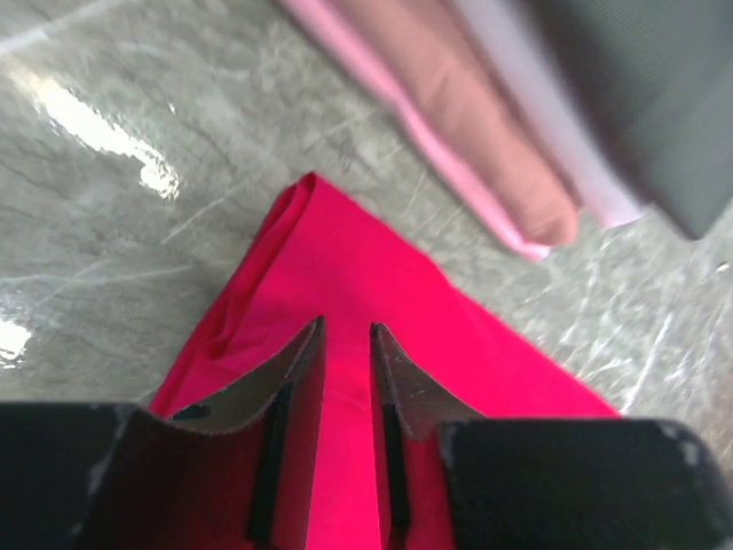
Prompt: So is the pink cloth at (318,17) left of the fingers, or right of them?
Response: left

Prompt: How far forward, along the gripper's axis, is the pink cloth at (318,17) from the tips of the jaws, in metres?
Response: 0.106

